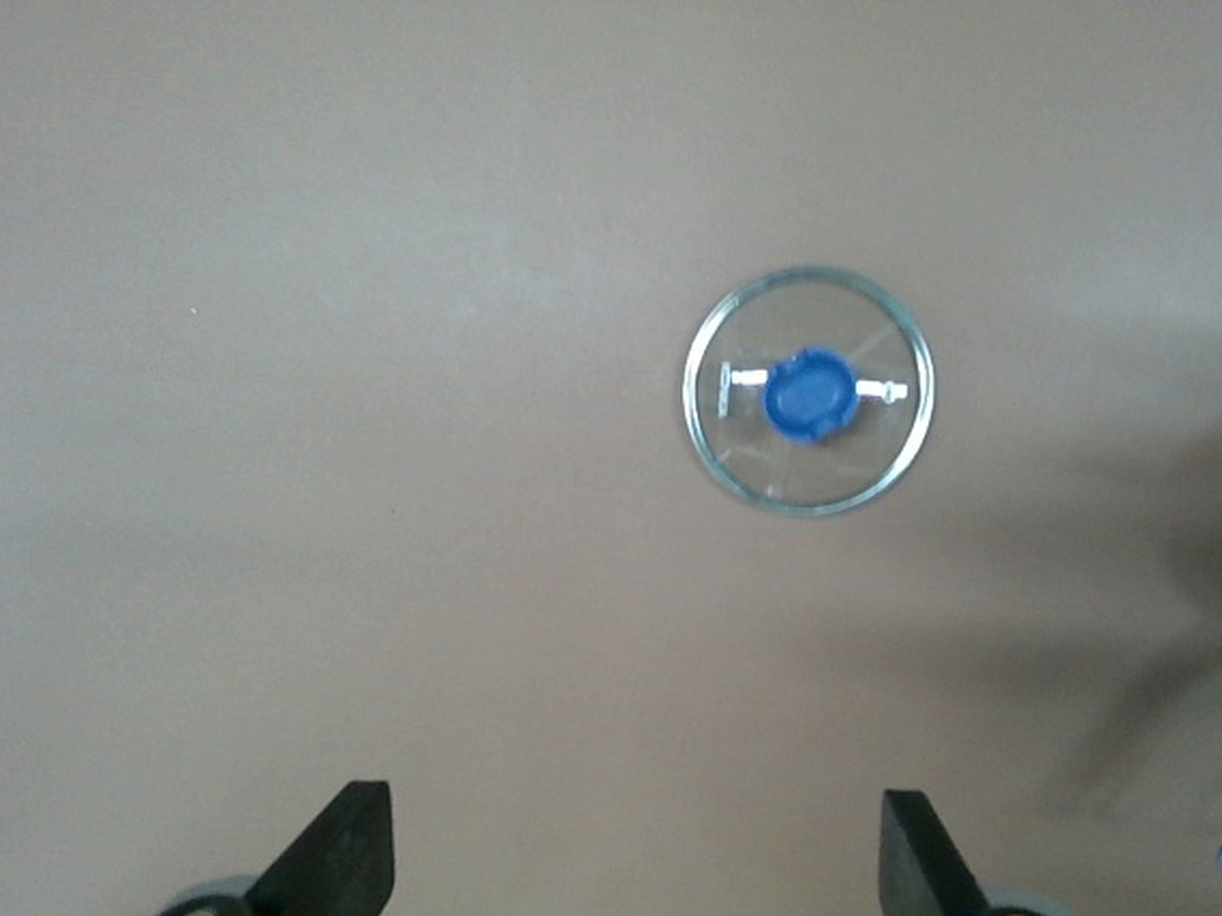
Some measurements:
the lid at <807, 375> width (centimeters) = 17.3
